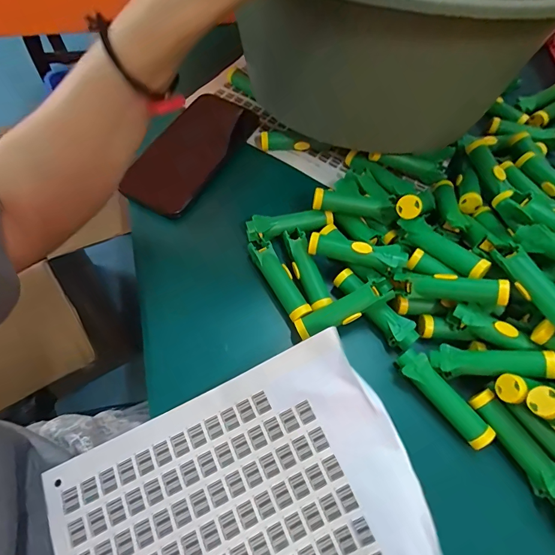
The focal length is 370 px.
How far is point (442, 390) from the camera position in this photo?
0.273 metres

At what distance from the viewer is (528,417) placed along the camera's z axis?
26.3 centimetres

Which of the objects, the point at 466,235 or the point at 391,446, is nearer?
the point at 391,446

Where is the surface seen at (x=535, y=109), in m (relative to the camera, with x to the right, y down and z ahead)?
(0.305, -0.199, 0.434)

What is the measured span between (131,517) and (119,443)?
0.048 metres

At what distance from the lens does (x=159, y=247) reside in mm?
348

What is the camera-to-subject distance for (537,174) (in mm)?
354

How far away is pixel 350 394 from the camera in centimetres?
25.9

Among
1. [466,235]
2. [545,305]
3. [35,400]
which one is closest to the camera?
[545,305]

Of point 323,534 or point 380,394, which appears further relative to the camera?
point 380,394

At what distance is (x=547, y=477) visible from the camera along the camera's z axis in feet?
0.809

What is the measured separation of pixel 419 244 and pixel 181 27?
0.235 metres

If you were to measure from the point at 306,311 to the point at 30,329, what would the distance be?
44.6cm

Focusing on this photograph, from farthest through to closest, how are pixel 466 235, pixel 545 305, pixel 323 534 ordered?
1. pixel 466 235
2. pixel 545 305
3. pixel 323 534

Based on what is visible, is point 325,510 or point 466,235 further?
point 466,235

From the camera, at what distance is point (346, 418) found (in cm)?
25.8

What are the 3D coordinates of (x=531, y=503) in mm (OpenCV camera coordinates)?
(178, 159, 257)

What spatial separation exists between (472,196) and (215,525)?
0.340 m

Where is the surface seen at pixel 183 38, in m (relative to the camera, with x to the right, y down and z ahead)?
(-0.053, -0.134, 0.206)

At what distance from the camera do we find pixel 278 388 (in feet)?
0.886

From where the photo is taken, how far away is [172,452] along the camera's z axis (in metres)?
0.262

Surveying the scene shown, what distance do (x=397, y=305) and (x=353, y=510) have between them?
155 mm

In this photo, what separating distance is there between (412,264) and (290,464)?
0.599ft
